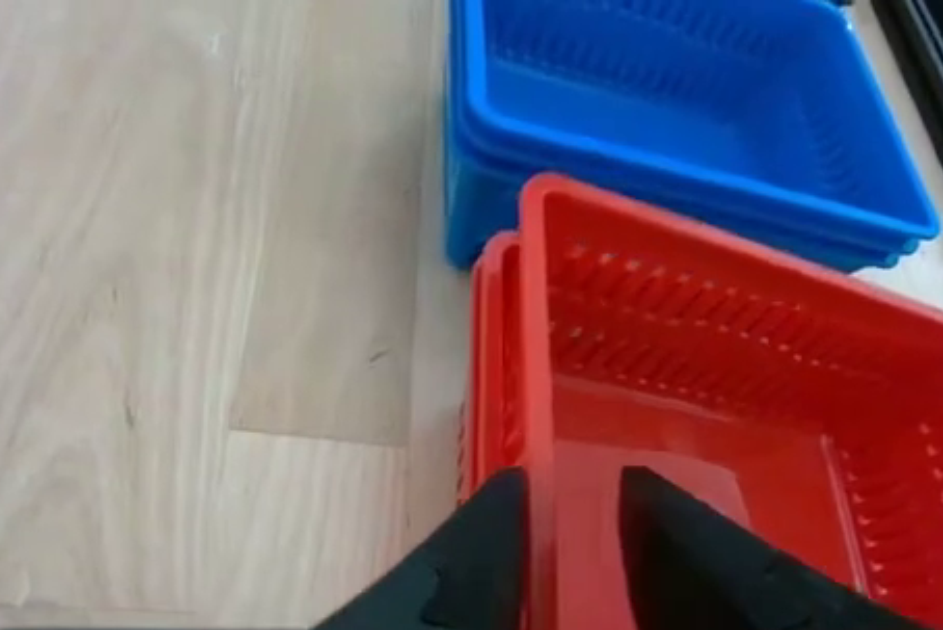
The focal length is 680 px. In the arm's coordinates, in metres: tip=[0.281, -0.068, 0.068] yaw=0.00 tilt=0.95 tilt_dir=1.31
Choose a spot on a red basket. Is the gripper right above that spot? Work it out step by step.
Red basket: at (690, 356)
Where the gripper would land: (444, 597)
Gap right in the image ≈ 0.057 m
Gap up in the image ≈ 0.062 m
Image right, in the arm's axes = (cos(yaw), sin(yaw)) = (cos(0.00), sin(0.00)) = (1.000, 0.000)
Image up, in the arm's axes = (-sin(yaw), cos(yaw)) = (0.000, 1.000)
Move = gap right × image right + gap up × image up = 0.057 × (1.000, 0.000) + 0.062 × (0.000, 1.000) = (0.057, 0.062) m
Goal = tip + move = (0.281, -0.068) + (0.057, 0.062) = (0.338, -0.006) m
Distance to move = √(0.057² + 0.062²) = 0.084 m
Lined up (within 0.02 m)? 0.084 ≥ 0.02, so no
